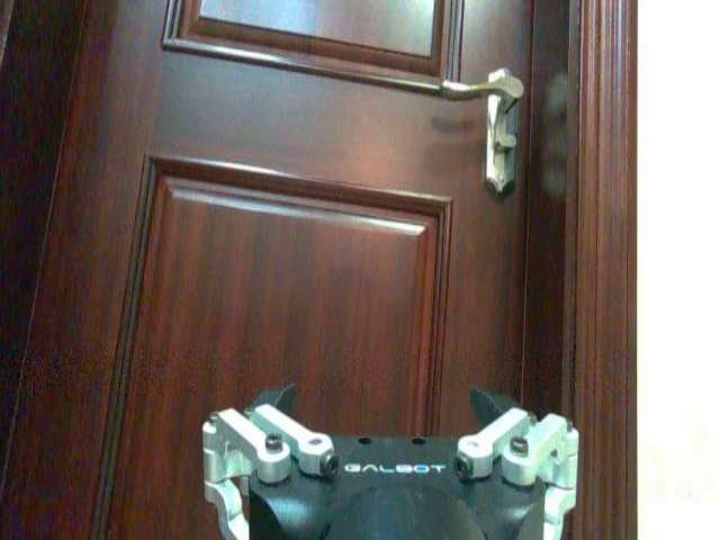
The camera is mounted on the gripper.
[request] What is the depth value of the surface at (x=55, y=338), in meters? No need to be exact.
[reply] 0.47 m
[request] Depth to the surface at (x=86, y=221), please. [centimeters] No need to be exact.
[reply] 49 cm
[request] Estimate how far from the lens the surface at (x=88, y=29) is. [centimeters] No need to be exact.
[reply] 52 cm
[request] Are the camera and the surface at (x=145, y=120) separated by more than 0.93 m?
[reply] nope
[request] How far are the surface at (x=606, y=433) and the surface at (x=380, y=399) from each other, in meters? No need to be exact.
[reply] 0.27 m
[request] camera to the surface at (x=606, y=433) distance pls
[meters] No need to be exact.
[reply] 0.40 m
